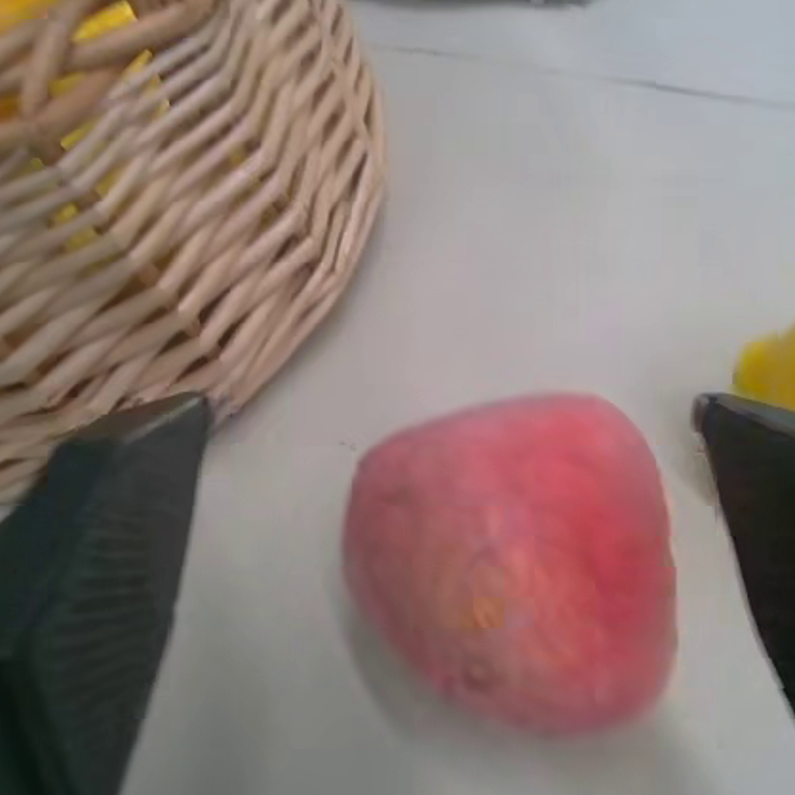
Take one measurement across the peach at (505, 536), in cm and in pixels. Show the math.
Real span: about 5.5 cm
Edges: (492, 403), (525, 728)
Apparent span = sqrt((525 - 492)^2 + (728 - 403)^2) = 327 px
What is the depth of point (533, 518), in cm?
11.3
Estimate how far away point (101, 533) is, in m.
0.07
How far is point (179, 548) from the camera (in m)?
0.09
